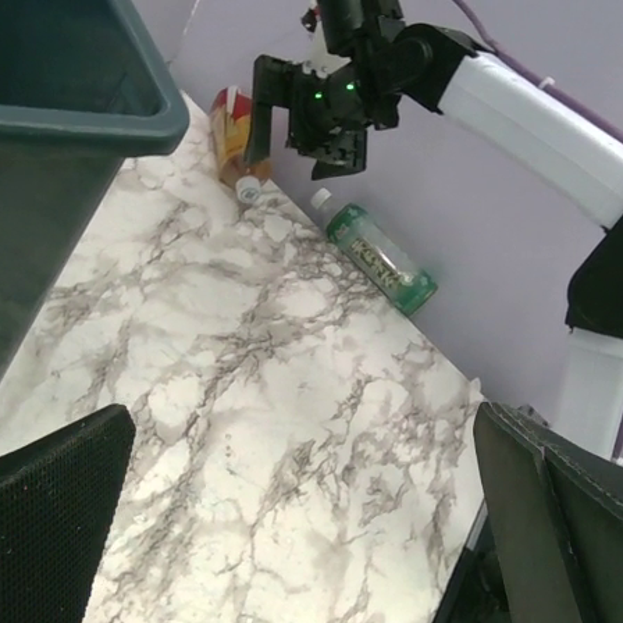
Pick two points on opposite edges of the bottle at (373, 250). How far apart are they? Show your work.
Real size ~ 21.8 cm
Edge pixels: (317, 193), (424, 302)
Size in pixels = sqrt((424 - 317)**2 + (302 - 193)**2) = 153 px
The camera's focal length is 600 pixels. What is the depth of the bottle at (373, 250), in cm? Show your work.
Distance = focal length * real size / size in pixels = 600 * 21.8 / 153 = 85.5 cm
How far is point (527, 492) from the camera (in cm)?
11.4
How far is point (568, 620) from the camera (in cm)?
9.5
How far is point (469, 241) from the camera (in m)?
0.832
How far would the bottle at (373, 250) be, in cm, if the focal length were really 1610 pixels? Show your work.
Distance = focal length * real size / size in pixels = 1610 * 21.8 / 153 = 229.4 cm
